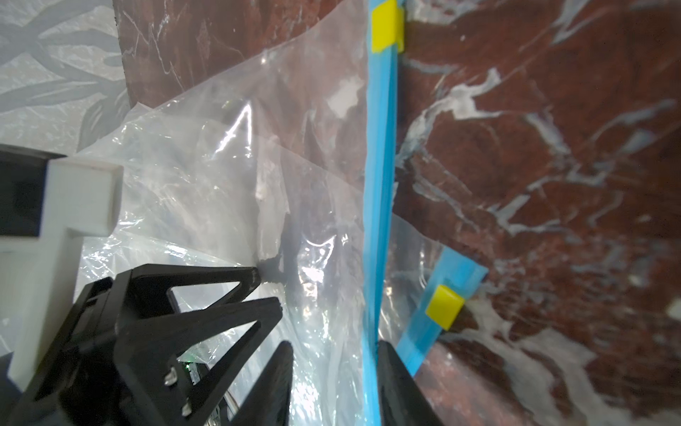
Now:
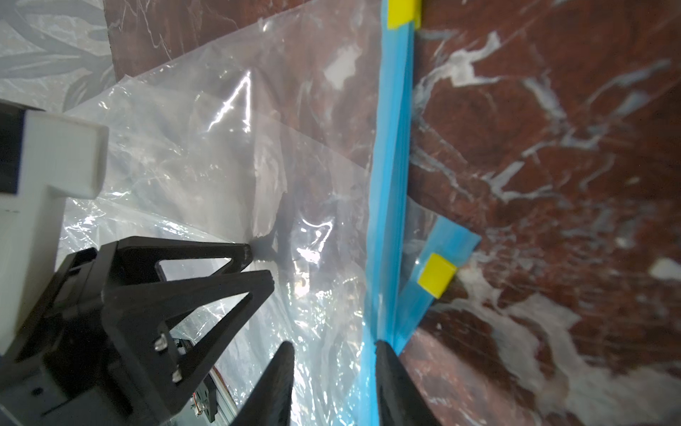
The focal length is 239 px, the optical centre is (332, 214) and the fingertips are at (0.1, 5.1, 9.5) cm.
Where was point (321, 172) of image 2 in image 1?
[324, 196]
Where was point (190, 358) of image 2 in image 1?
[200, 389]
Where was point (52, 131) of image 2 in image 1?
[71, 177]
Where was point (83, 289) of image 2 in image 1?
[99, 320]
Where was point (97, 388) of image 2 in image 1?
[109, 424]
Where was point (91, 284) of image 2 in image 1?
[106, 315]
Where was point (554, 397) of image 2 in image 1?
out of view
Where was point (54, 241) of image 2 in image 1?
[72, 276]
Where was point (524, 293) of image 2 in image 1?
[536, 327]
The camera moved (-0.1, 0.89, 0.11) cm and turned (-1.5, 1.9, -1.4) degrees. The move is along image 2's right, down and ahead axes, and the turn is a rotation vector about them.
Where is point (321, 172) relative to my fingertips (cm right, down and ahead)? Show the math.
Same point in image 1: (324, 196)
Lens distortion: small
Without the rotation = (324, 196) rotated by (1.5, -1.9, 1.4) degrees = (317, 189)
Parallax in y = 189 - 172 = 17 px
Pixels from centre = 189 - 214 = -25 px
Depth = (focal length * move down - pixels from centre * move ahead) / parallax = (239 * 0.89 - (-25) * 0.11) / 17 = (212.71 - (-2.75)) / 17 = 215.46 / 17 = 12.7 cm
Right of the camera = (x - centre x) * depth / focal length = (321 - 332) * 12.7 / 239 = -0.6 cm
Down from the camera = (y - centre y) * depth / focal length = (172 - 214) * 12.7 / 239 = -2.2 cm
From the fingertips = (right, down, depth) - fingertips = (-0.6, -2.2, 12.7) - (0.1, 5.1, 9.5) = (-0.7, -7.3, 3.2) cm
Is that point where the fingertips would close? no
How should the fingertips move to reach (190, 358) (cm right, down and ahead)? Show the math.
Same point in image 1: (200, 389)
Lens distortion: small, but non-square pixels can throw off triangulation
Estimated depth: about 13.2 cm
Right of the camera: about -7.8 cm
Down from the camera: about 7.4 cm
From the fingertips = (right, down, depth) - fingertips = (-7.8, 7.4, 13.2) - (0.1, 5.1, 9.5) = (-7.9, 2.3, 3.7) cm
Is that point where the fingertips would close? no
